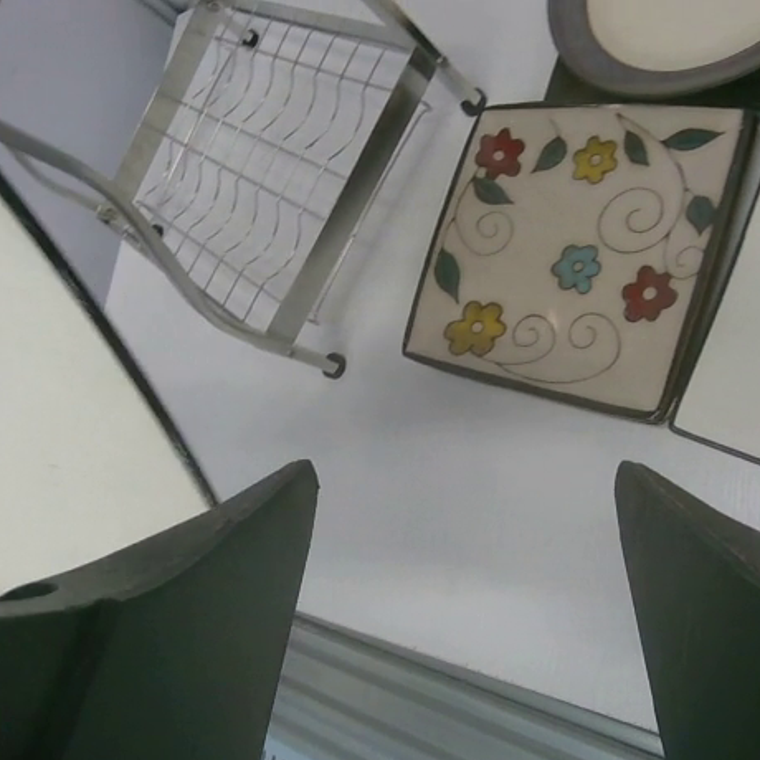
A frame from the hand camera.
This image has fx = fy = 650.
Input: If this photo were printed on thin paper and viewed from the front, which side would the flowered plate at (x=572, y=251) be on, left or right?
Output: right
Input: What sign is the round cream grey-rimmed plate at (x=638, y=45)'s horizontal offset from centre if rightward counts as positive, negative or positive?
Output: positive
